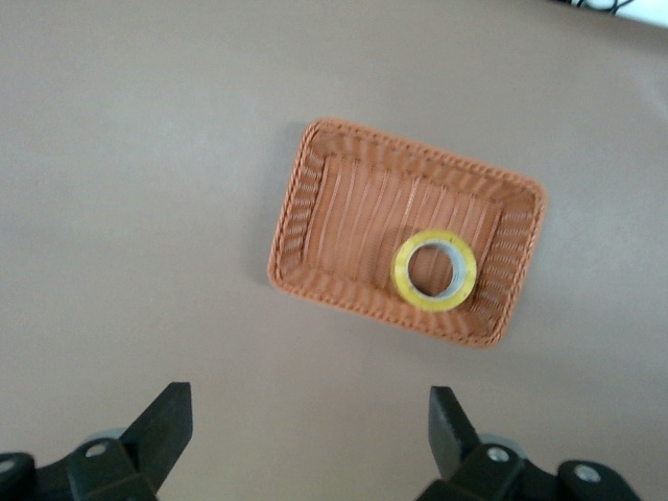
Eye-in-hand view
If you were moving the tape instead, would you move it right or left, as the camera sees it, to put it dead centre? Left
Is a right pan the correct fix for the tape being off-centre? Yes
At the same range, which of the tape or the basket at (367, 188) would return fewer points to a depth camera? The tape
